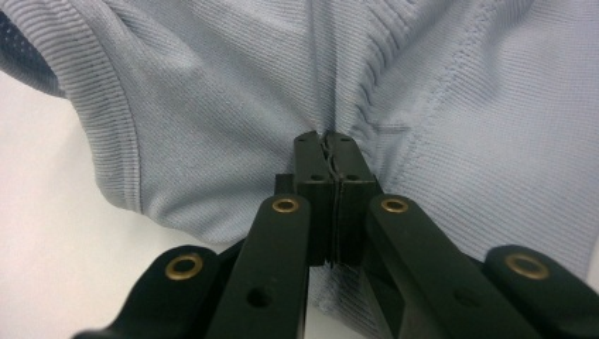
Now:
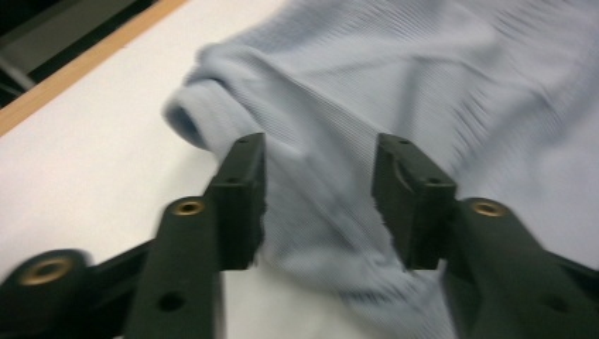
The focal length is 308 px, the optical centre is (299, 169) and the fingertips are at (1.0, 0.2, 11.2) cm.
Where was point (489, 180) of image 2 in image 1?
[428, 78]
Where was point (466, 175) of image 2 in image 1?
[396, 69]
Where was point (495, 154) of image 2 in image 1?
[434, 41]
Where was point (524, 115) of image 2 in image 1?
out of view
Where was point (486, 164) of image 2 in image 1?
[423, 55]
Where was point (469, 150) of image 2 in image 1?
[394, 40]
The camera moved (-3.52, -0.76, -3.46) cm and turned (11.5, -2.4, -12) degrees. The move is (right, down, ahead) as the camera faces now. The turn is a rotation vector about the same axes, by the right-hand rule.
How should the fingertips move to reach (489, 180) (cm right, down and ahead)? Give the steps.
In image 1: (428, 78)
Lens distortion: small
Without the rotation = (428, 78) rotated by (-11.5, 2.4, 12) degrees = (449, 170)
Parallax in x = 449 − 489 = -40 px
Pixels from centre = 449 − 299 = 150 px
Depth = (focal length × move right − pixels from centre × move ahead) / parallax = (308 × (-3.52) − 150 × (-3.46)) / (-40) = (-1084.16 − (-519)) / (-40) = -565.16 / (-40) = 14.1 cm
Right of the camera = (x − centre x) × depth / focal length = (489 − 299) × 14.1 / 308 = 8.7 cm
Down from the camera = (y − centre y) × depth / focal length = (180 − 169) × 14.1 / 308 = 0.5 cm
Offset = (right, down, depth) − fingertips = (8.7, 0.5, 14.1) − (1.0, 0.2, 11.2) = (7.7, 0.3, 2.9) cm
Between the fingers? no
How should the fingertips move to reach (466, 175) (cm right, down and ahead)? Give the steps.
In image 1: (396, 69)
Lens distortion: small
Without the rotation = (396, 69) rotated by (-11.5, 2.4, 12) degrees = (418, 155)
Parallax in x = 418 − 466 = -48 px
Pixels from centre = 418 − 299 = 119 px
Depth = (focal length × move right − pixels from centre × move ahead) / parallax = (308 × (-3.52) − 119 × (-3.46)) / (-48) = (-1084.16 − (-411.74)) / (-48) = -672.42 / (-48) = 14.0 cm
Right of the camera = (x − centre x) × depth / focal length = (466 − 299) × 14.0 / 308 = 7.6 cm
Down from the camera = (y − centre y) × depth / focal length = (175 − 169) × 14.0 / 308 = 0.3 cm
Offset = (right, down, depth) − fingertips = (7.6, 0.3, 14.0) − (1.0, 0.2, 11.2) = (6.6, 0.1, 2.8) cm
Between the fingers? no
